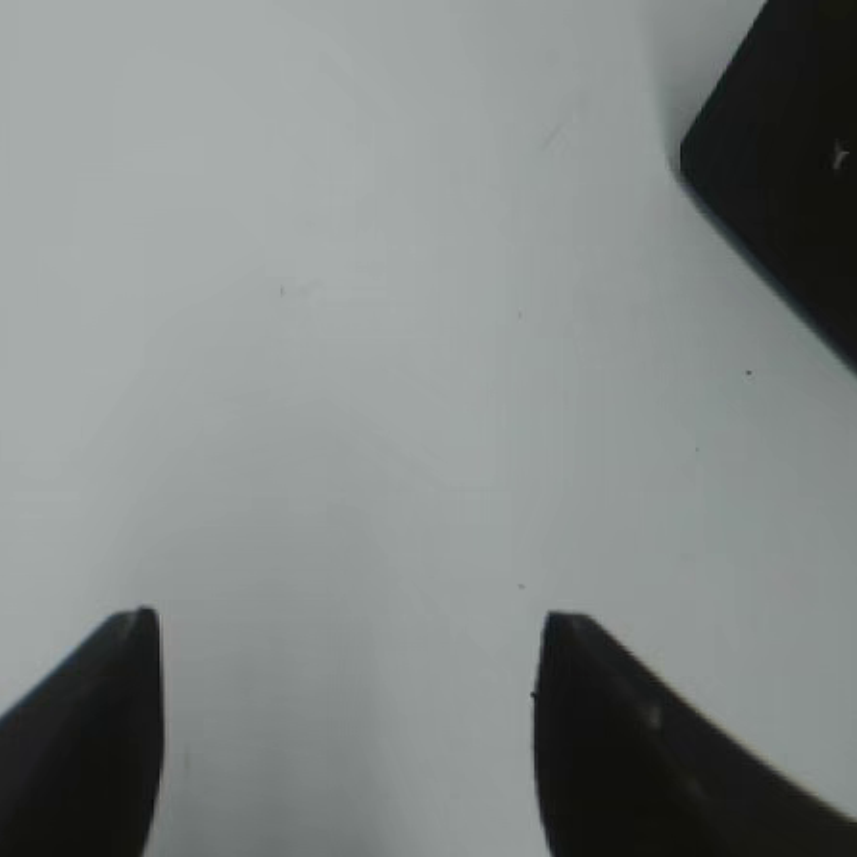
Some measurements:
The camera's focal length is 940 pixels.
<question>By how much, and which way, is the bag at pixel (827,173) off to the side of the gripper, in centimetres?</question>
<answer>right 18.3 centimetres</answer>
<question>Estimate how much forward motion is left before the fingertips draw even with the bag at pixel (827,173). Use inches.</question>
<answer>10.6 inches</answer>
